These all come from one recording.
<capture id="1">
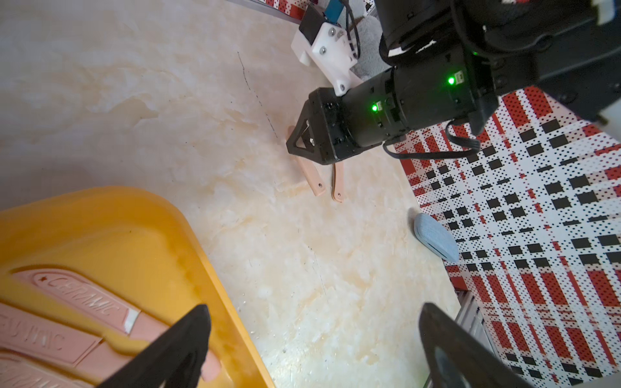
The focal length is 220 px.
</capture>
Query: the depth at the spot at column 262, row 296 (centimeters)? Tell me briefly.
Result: Roughly 26.0cm.
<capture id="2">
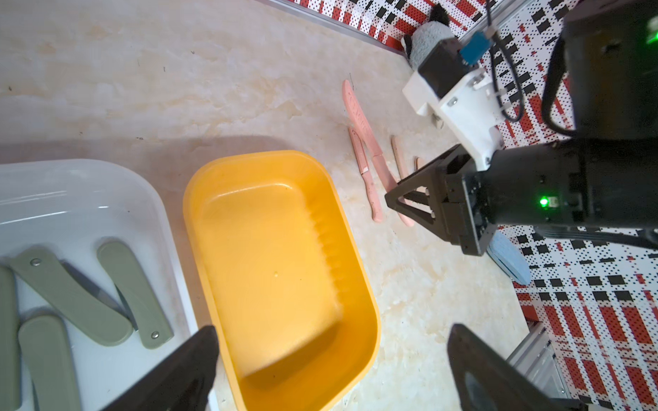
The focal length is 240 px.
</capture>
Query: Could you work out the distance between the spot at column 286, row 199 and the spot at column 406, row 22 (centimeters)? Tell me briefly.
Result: Around 55.9cm, point to point.
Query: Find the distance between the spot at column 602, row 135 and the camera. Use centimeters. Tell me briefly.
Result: Depth: 12.4cm.
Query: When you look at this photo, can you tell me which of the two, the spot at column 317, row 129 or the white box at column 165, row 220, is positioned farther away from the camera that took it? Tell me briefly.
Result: I think the spot at column 317, row 129.
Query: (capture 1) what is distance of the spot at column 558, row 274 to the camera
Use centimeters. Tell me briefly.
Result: The camera is 45.0cm from the spot at column 558, row 274.
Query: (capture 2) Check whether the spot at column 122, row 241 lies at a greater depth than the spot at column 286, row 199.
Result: no
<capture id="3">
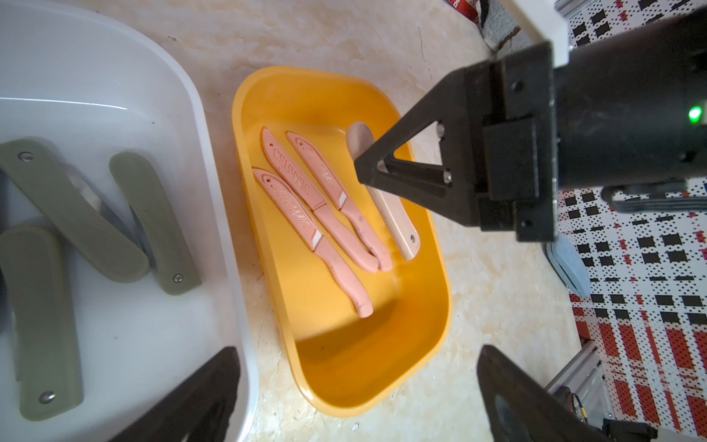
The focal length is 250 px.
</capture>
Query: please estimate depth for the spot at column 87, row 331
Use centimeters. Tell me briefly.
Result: Around 15.1cm.
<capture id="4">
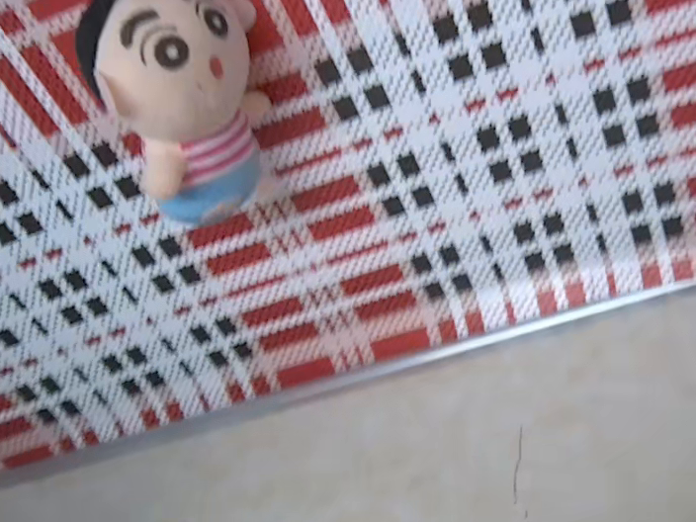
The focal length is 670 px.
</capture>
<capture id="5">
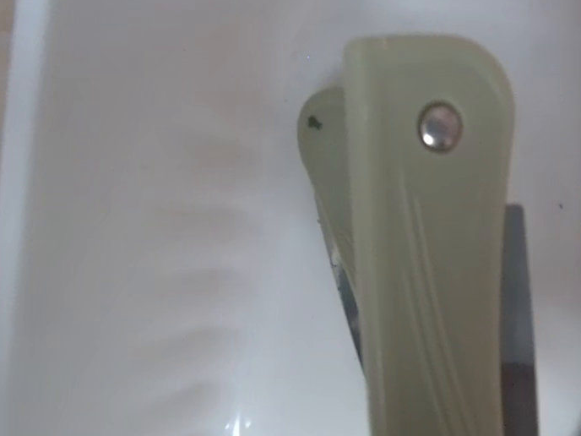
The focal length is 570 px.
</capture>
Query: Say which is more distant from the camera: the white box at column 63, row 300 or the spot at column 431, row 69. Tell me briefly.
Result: The white box at column 63, row 300 is further.
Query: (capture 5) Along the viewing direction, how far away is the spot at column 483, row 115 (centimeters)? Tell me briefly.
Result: That's 7.5cm.
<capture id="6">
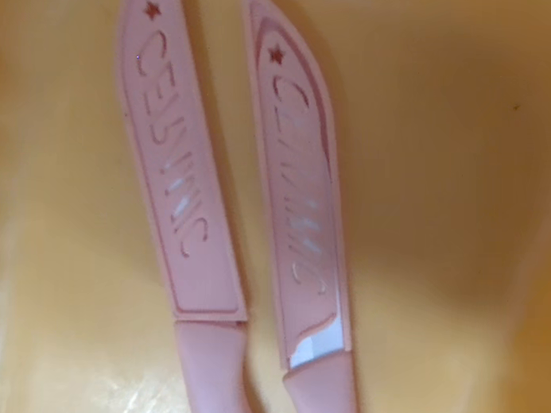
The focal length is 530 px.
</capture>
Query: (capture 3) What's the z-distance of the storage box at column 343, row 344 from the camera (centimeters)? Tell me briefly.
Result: 24.0cm or so.
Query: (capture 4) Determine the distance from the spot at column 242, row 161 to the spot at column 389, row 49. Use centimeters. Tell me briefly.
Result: Just about 14.5cm.
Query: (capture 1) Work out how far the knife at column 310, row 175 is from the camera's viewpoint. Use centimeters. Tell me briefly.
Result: Depth: 34.3cm.
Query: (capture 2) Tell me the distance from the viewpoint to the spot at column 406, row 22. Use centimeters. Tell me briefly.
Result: It's about 59.3cm away.
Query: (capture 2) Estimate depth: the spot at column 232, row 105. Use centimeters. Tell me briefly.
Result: 32.7cm.
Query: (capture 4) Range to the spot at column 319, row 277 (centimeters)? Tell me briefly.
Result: The spot at column 319, row 277 sits about 68.8cm away.
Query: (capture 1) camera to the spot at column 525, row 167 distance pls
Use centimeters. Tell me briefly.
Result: The spot at column 525, row 167 sits about 45.1cm away.
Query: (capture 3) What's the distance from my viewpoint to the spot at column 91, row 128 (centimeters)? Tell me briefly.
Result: About 16.7cm from the camera.
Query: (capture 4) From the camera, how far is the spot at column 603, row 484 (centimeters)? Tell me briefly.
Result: 46.9cm or so.
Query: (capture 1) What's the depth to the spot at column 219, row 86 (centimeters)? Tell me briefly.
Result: Approximately 30.9cm.
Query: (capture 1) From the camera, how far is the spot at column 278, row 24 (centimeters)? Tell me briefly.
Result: About 43.0cm.
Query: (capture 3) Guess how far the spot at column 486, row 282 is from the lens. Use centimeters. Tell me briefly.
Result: About 38.7cm from the camera.
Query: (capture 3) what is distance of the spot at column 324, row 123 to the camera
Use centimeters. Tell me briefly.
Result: I'd estimate 26.8cm.
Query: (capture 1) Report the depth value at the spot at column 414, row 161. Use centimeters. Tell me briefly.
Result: Its depth is about 60.9cm.
